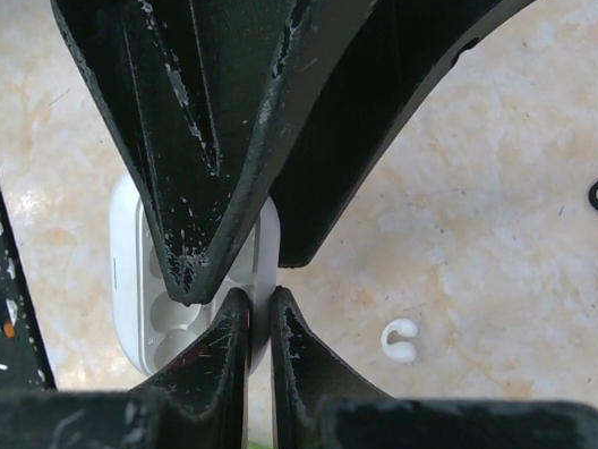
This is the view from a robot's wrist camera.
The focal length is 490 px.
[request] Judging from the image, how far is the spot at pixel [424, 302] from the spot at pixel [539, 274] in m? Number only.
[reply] 0.081
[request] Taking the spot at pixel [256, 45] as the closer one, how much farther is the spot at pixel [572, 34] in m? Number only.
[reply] 0.290
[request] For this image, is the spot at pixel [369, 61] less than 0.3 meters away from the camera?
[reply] yes
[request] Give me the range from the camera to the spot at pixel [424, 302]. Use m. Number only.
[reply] 0.329
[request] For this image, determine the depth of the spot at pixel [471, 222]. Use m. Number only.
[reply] 0.343
